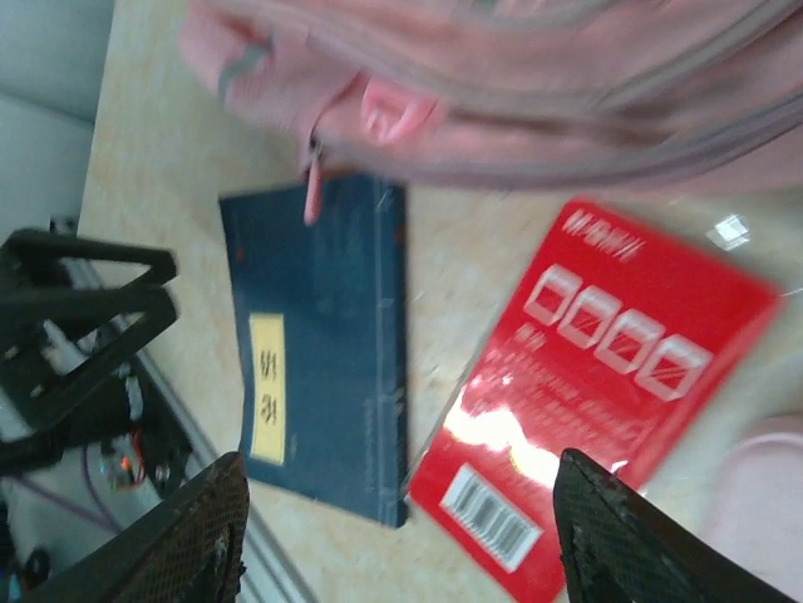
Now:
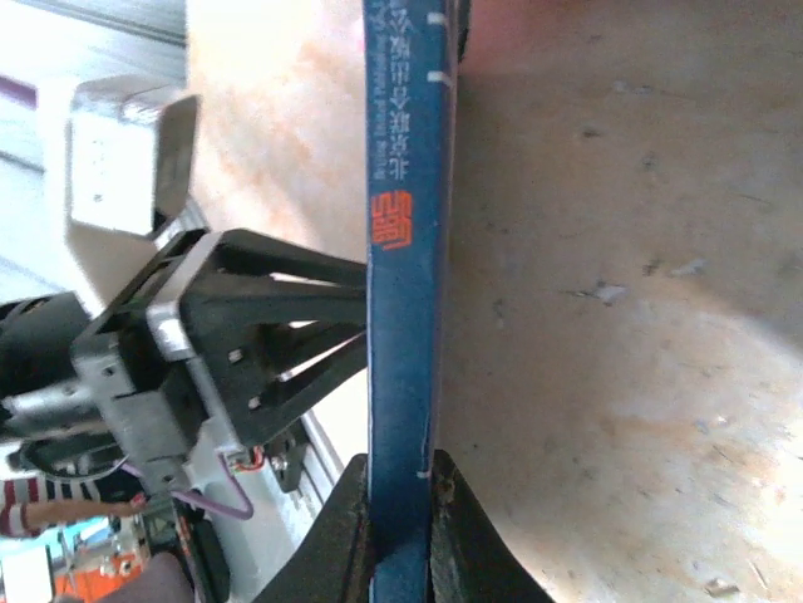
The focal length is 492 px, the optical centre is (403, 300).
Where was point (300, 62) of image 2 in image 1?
[205, 167]
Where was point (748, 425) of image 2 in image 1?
[436, 365]
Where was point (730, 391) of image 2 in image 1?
[429, 351]
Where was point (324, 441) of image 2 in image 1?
[204, 449]
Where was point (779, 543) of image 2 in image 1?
[448, 417]
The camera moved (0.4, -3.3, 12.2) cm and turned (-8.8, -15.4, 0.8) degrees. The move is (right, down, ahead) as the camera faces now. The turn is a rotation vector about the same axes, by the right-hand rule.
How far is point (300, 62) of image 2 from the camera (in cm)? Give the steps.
In image 1: (205, 167)
Lens distortion: small
Without the rotation = (205, 167) rotated by (8.8, 15.4, -0.8) degrees = (338, 96)
Parallax in x = 338 - 300 = 38 px
Pixels from centre = 338 - 403 = -65 px
Depth = (focal length × move right - pixels from centre × move ahead) / parallax = (492 × 0.4 - (-65) × 12.2) / 38 = (196.8 - (-793)) / 38 = 989.8 / 38 = 26.0 cm
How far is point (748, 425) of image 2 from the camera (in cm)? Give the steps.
In image 1: (436, 365)
Lens distortion: small
Without the rotation = (436, 365) rotated by (8.8, 15.4, -0.8) degrees = (574, 289)
Parallax in x = 574 - 748 = -174 px
Pixels from centre = 574 - 403 = 171 px
Depth = (focal length × move right - pixels from centre × move ahead) / parallax = (492 × 0.4 - 171 × 12.2) / (-174) = (196.8 - 2086.2) / (-174) = -1889.4 / (-174) = 10.9 cm
